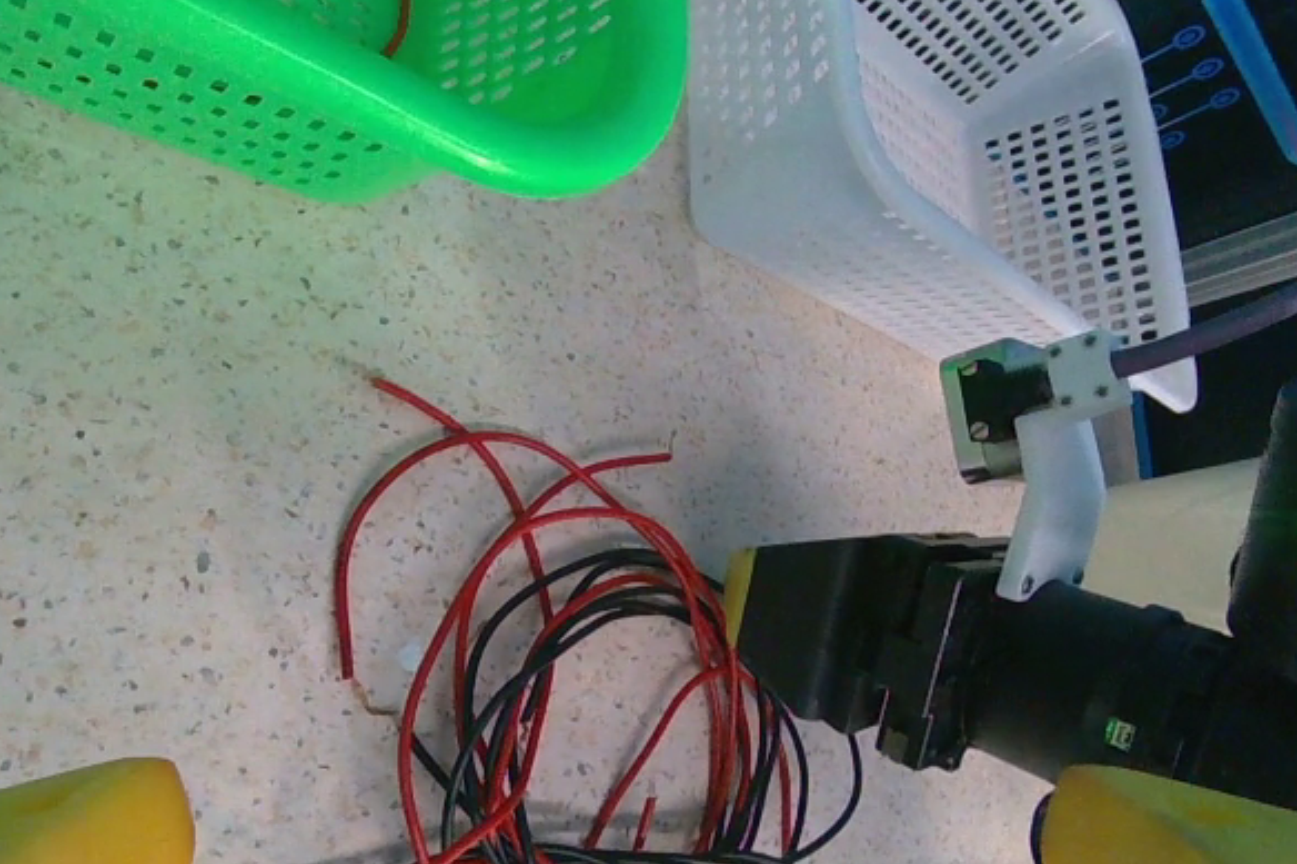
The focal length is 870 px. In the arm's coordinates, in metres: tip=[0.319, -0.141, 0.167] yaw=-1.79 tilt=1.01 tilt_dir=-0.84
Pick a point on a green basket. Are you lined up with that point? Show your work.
Green basket: pixel (536, 74)
Spot straight below the gripper: (169, 772)
Gap right in the image: about 0.051 m
Gap up in the image: about 0.189 m
Image right, in the arm's axes = (cos(yaw), sin(yaw)) = (cos(-1.79), sin(-1.79)) = (-0.217, -0.976)
Image up, in the arm's axes = (-sin(yaw), cos(yaw)) = (0.976, -0.217)
Move = gap right * image right + gap up * image up = 0.051 * (-0.217, -0.976) + 0.189 * (0.976, -0.217) = (0.173, -0.091) m
Target = tip + move = (0.319, -0.141) + (0.173, -0.091) = (0.492, -0.232) m
Length of the move = sqrt(0.173^2 + (-0.091)^2) = 0.195 m
Lined up (within 0.02 m)? 0.195 >= 0.02, so no
